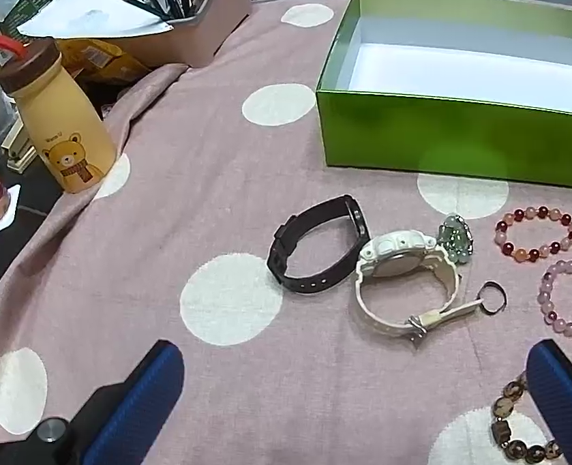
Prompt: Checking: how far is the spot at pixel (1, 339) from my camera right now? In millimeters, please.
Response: 278

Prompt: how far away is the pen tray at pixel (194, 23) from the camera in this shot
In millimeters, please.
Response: 424

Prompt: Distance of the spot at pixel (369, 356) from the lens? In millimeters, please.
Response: 238

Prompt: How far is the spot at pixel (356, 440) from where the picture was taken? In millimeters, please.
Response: 209

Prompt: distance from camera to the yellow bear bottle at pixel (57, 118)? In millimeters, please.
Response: 318

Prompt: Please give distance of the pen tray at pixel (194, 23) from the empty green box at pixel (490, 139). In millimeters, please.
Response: 342

